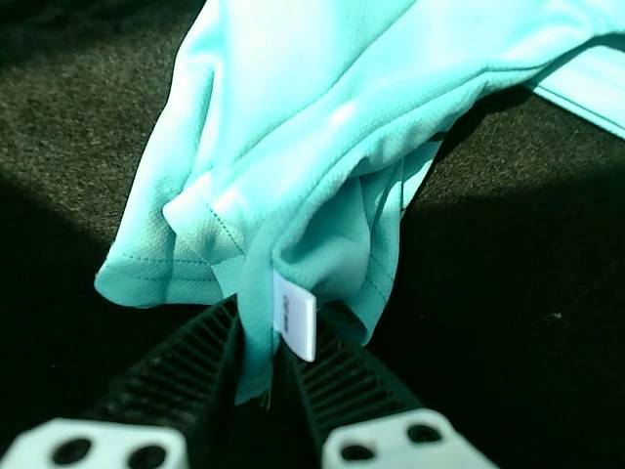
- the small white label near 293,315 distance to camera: 4.2 inches
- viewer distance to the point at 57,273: 7.0 inches
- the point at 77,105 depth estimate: 6.1 inches
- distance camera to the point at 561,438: 8.1 inches
